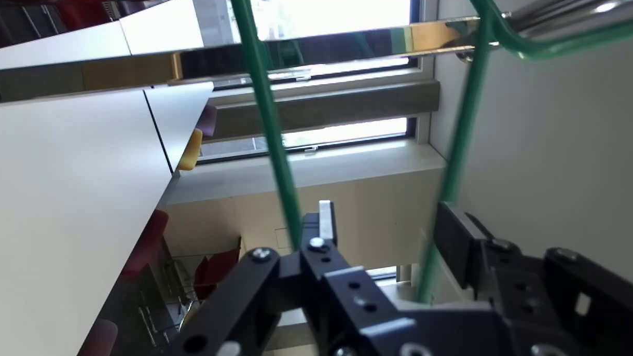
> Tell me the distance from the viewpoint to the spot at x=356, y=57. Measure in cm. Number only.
29.7
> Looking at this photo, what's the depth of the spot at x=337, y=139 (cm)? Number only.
402.7
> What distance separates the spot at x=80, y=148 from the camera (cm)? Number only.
108.6
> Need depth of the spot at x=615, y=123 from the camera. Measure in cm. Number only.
150.1
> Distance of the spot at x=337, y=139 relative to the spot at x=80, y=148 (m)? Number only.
3.112
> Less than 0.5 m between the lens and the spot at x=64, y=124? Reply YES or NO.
NO
